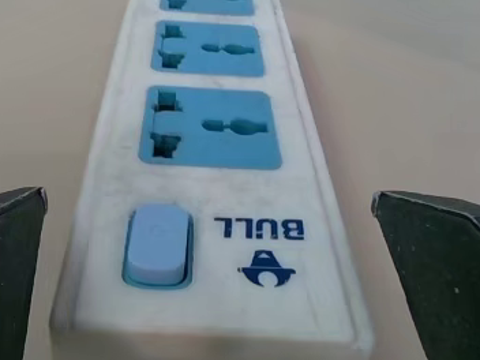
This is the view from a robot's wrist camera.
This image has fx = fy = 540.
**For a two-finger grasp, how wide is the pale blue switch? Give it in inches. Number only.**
0.5

